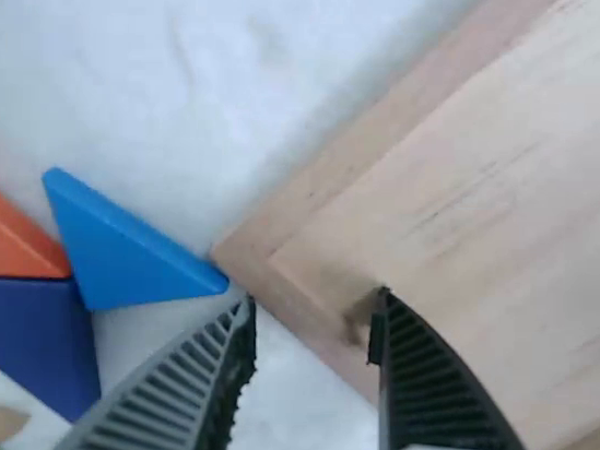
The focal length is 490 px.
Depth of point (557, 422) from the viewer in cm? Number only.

14.1

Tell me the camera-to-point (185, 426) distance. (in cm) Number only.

8.4

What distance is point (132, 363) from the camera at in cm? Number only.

13.0

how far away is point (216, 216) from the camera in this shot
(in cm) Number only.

11.5

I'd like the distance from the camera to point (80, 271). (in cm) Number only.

11.3

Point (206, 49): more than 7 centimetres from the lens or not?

yes

